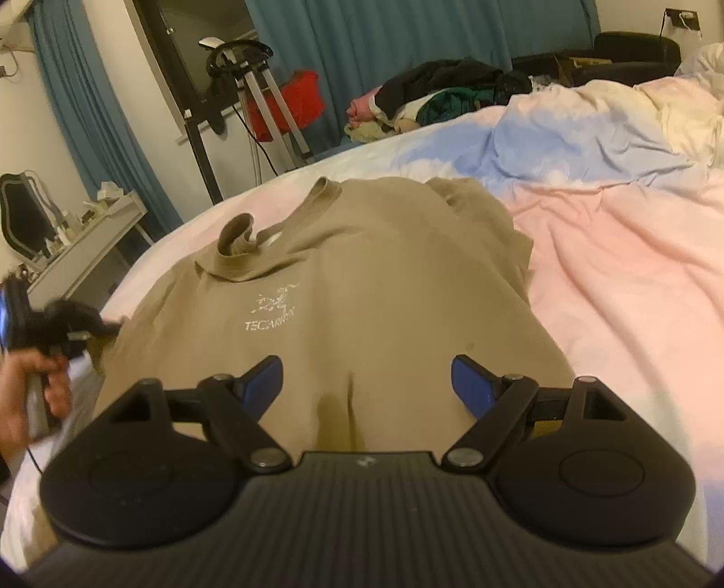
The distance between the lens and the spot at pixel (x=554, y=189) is 316 millimetres.
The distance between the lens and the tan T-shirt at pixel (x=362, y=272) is 294 millimetres.
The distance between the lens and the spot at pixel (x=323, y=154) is 1349 millimetres.
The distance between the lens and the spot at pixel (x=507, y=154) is 400 millimetres.
